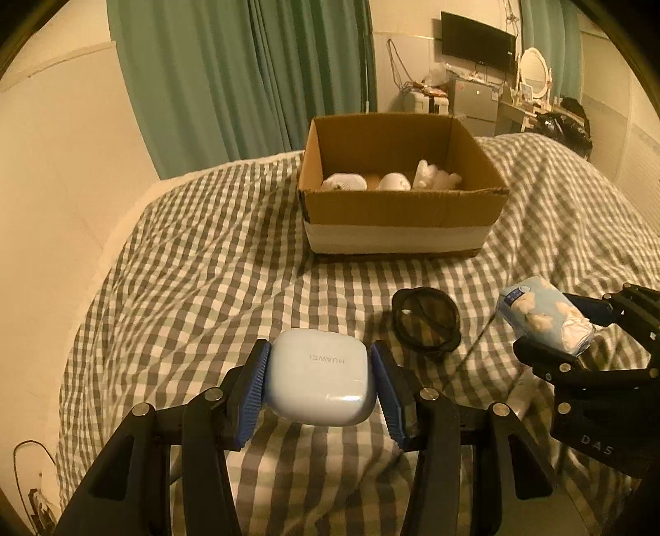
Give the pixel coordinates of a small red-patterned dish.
no small red-patterned dish in this image

Which is the more faraway one, pixel (384, 85) or pixel (531, 326)?
pixel (384, 85)

distance from pixel (514, 247) to pixel (385, 385), in centimeters? Leave out the unit.
29.4

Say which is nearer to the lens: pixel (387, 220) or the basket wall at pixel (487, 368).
not in view

Find a grey-and-white checked bedspread. Give the pixel, then the depth in centimeters.
(206, 256), 30.5 cm

